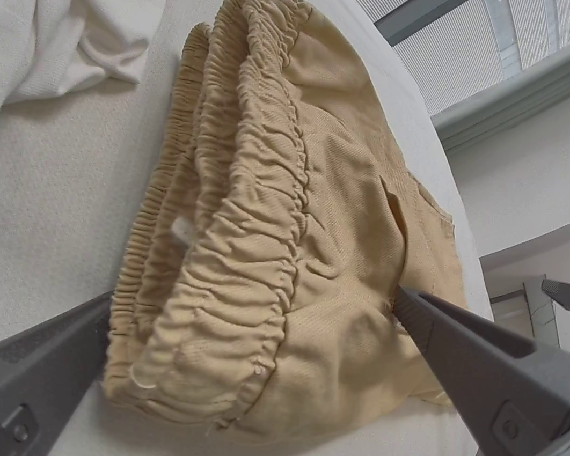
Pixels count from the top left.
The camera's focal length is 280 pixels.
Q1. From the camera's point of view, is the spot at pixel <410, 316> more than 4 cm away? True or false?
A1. true

